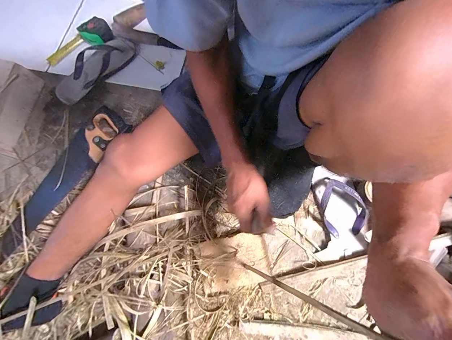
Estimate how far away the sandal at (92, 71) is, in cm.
60.2
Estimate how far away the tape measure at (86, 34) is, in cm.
62.4
